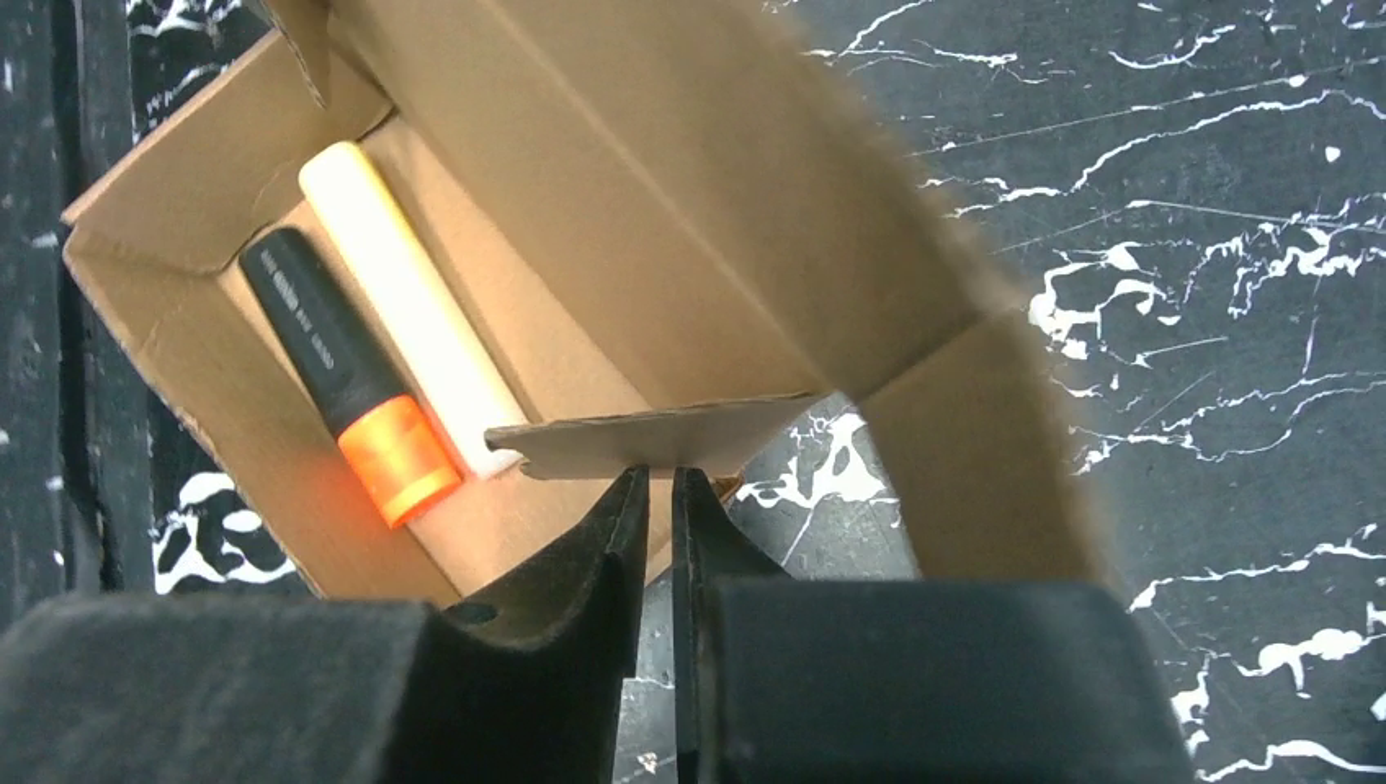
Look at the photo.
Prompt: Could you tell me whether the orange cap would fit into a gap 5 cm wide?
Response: Yes.

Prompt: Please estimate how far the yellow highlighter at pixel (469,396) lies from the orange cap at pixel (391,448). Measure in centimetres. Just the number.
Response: 3.0

